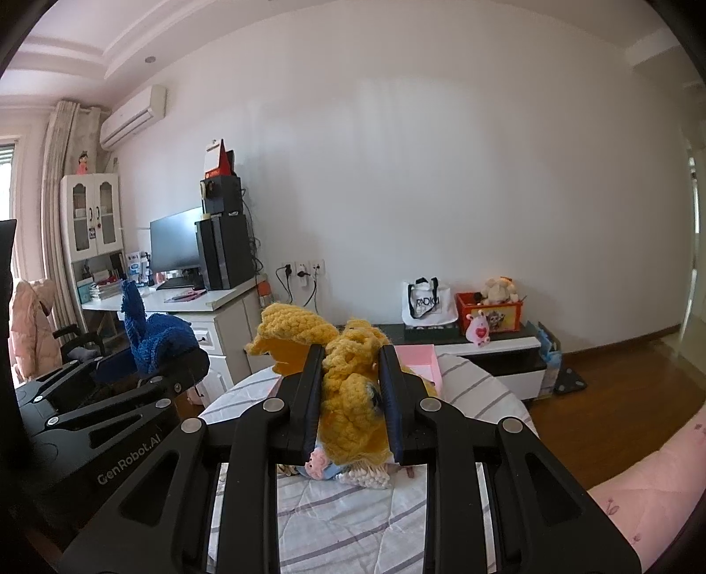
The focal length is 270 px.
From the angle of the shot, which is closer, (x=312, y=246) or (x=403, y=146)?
(x=403, y=146)

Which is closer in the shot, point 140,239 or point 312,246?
point 312,246

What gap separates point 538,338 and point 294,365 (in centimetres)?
154.5

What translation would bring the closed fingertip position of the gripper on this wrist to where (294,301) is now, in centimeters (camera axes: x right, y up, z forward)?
(-33.7, -5.3, 153.1)

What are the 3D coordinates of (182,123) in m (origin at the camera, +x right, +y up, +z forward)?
(-1.251, 1.224, 1.495)

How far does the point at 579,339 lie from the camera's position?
4.592ft

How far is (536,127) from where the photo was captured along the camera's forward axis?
1109mm

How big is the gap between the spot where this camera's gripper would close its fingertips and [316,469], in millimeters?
263

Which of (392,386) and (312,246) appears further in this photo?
(312,246)

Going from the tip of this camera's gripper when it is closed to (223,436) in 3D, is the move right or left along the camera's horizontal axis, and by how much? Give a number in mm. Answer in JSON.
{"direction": "left", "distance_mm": 38}

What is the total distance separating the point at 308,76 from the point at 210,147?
0.72m

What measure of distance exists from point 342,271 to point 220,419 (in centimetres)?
119.8

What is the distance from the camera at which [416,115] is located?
1246 millimetres

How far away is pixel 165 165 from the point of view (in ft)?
5.27

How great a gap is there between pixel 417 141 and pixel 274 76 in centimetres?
100.6

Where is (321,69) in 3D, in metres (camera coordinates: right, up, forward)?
(-0.167, 1.303, 1.252)

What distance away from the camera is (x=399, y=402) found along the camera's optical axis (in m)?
0.08

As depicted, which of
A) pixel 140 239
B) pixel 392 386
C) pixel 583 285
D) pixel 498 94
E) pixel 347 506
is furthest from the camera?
pixel 140 239

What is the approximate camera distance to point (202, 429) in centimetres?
6.3

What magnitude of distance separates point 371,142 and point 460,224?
652 millimetres

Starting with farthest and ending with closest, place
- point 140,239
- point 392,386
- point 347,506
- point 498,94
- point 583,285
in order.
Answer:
point 140,239 → point 583,285 → point 498,94 → point 347,506 → point 392,386

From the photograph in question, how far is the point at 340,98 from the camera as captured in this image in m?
1.29

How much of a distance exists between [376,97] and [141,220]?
203.1 centimetres

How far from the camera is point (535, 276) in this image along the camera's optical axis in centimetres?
136.0

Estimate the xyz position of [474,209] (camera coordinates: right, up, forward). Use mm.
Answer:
(679, 422, 1331)

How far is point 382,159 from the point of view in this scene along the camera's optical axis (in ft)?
4.43

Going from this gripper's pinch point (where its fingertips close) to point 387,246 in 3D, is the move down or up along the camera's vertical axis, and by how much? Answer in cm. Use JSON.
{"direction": "up", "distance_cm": 25.7}
